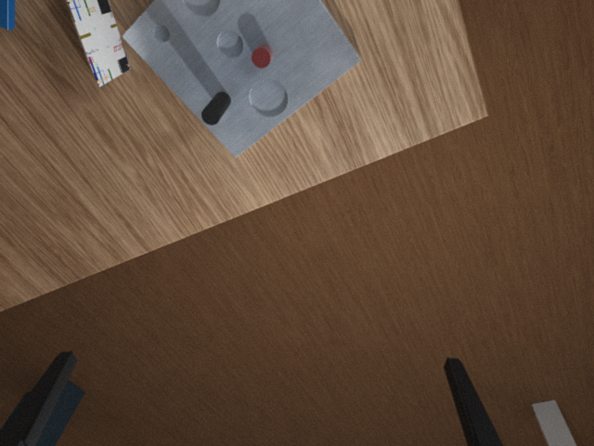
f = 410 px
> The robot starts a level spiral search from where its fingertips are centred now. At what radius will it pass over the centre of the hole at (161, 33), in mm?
around 155mm
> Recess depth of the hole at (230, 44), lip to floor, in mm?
around 5mm
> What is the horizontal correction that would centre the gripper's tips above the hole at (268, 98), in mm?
around 64mm
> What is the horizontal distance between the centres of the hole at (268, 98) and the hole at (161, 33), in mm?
around 120mm
